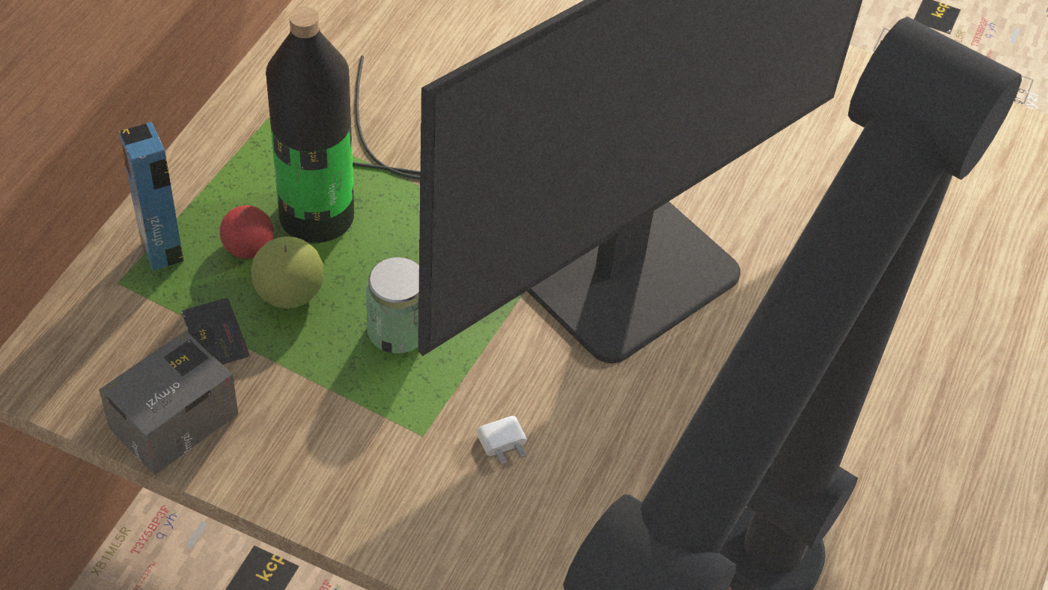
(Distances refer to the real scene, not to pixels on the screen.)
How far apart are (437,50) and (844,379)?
0.923 meters

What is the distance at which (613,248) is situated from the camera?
5.963 feet

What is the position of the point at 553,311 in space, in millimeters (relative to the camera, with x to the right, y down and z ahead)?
(33, 18, 1827)

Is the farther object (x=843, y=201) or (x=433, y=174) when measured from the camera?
(x=433, y=174)

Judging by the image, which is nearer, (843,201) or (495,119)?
(843,201)

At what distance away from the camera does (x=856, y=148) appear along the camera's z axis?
109.5cm

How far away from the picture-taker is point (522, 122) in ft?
4.880

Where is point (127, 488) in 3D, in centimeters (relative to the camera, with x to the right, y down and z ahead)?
(-65.0, 31.7, 265.8)

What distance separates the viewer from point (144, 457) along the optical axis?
1.666m

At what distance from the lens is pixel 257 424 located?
1.723m

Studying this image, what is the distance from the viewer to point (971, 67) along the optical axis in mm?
1069

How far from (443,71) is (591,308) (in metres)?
0.419

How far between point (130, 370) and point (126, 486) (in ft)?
3.424

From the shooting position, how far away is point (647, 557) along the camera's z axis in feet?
3.470

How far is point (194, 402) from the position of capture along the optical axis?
1.648 metres

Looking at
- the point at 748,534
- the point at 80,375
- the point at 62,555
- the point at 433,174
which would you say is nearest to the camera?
the point at 433,174

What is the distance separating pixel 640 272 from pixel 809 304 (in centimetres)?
80.0
